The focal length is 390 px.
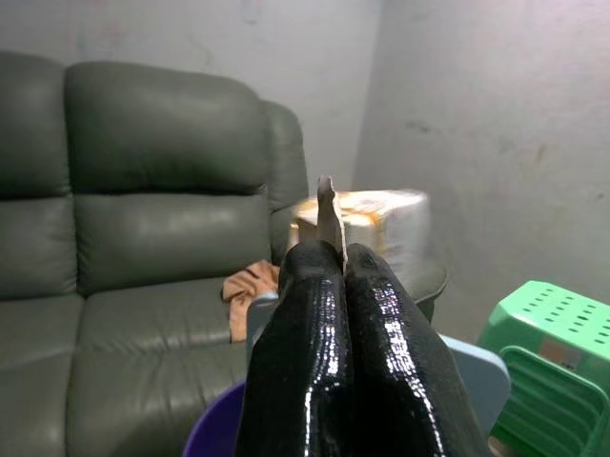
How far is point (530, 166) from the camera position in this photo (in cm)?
101.9

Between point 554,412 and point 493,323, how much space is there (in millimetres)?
177

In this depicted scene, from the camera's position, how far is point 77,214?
3.065ft

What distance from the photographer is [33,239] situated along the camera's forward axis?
0.872 m

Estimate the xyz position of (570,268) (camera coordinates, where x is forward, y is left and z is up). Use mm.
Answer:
(938, -641, -93)

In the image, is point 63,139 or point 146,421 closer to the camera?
point 146,421

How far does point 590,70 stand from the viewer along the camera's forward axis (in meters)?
0.898

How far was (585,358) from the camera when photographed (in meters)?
0.655

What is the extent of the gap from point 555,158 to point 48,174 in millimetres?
1230

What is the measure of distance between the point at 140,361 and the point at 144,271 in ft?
0.962

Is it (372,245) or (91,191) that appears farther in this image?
(91,191)

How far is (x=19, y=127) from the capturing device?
33.57 inches

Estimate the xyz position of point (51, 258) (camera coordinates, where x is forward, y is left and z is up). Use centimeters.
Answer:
(88.4, 58.8, -6.5)

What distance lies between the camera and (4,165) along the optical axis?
0.846 metres

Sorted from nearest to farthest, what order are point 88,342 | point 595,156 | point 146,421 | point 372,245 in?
1. point 372,245
2. point 146,421
3. point 88,342
4. point 595,156

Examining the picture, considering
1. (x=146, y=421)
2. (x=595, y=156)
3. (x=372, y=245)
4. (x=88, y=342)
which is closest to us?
(x=372, y=245)

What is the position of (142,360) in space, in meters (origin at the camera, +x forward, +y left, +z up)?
(0.714, 0.306, -0.242)

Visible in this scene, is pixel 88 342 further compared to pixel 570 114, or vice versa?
pixel 570 114

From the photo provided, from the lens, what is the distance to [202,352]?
2.501 feet

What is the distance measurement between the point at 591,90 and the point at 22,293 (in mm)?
1377

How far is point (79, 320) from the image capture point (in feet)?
2.672

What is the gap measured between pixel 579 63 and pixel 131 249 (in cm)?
117.0

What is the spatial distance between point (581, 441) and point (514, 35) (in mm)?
981
